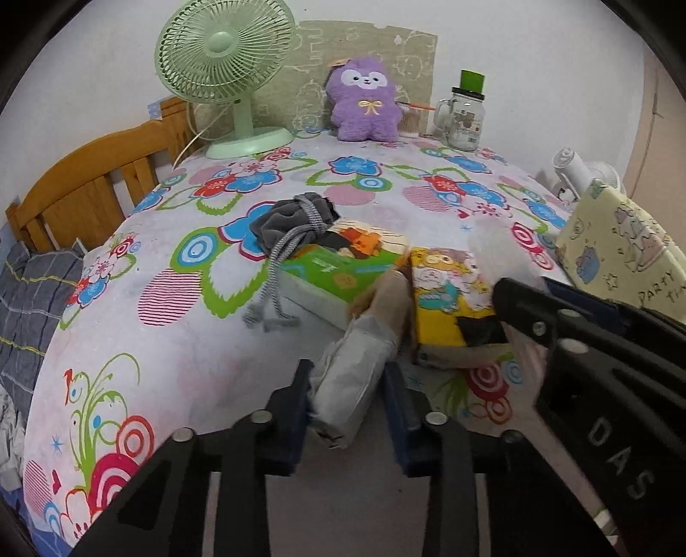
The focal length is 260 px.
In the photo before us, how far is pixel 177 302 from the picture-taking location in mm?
162

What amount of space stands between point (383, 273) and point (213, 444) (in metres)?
0.123

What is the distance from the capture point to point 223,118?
1.510 ft

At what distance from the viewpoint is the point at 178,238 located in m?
0.214

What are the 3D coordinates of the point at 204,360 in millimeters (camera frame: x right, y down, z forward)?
(-81, 35, 133)

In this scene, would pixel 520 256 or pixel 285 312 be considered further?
pixel 285 312

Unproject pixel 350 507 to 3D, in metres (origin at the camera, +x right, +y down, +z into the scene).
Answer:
(0.002, 0.090, 0.087)

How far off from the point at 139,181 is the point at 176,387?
672 millimetres

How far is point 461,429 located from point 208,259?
20.6 cm

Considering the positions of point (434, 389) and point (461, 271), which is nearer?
point (434, 389)

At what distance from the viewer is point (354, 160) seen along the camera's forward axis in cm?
34.8

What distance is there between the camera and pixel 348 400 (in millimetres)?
97

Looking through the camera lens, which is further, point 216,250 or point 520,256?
point 216,250

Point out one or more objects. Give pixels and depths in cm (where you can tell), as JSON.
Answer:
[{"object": "yellow cartoon tissue pack", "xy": [450, 296], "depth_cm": 13.6}, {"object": "grey drawstring pouch", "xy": [296, 219], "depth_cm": 17.4}, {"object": "green desk fan", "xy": [223, 64]}, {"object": "green tissue pack", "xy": [343, 262], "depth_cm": 15.7}, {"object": "glass jar mug", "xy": [465, 116]}, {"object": "purple plush toy", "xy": [365, 101], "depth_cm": 39.3}]

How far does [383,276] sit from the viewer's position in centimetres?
14.9

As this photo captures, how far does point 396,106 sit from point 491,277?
1.598 feet

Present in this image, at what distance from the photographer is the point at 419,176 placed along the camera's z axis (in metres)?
0.321

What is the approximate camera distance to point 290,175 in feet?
1.015
